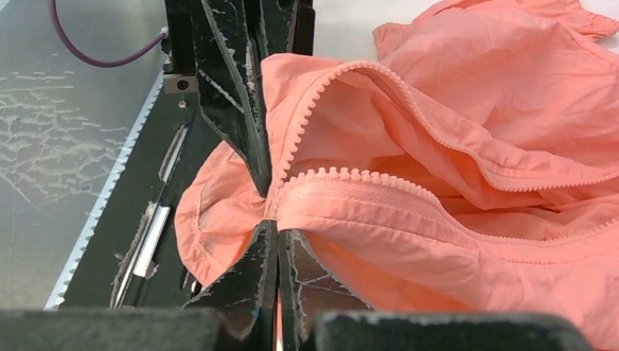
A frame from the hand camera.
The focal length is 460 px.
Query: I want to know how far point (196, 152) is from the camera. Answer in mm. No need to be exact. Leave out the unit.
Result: 456
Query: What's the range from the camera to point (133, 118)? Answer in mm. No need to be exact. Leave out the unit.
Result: 500
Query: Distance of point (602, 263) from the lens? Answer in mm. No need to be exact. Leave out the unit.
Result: 219
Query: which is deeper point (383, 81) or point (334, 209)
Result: point (383, 81)
